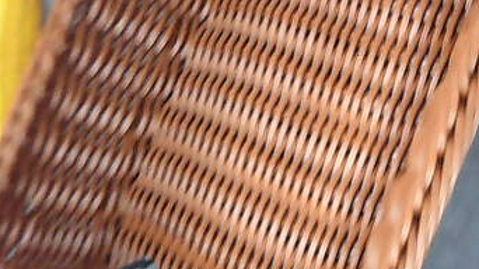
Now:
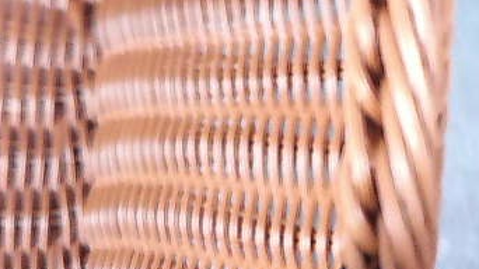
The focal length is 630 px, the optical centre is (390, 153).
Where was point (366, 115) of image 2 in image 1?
moved
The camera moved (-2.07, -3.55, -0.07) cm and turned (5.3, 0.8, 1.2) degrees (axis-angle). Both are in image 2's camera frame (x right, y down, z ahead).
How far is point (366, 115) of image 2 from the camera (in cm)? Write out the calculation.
Same point in image 1: it moved, so can't triangulate
Depth by eye ≈ 9.9 cm
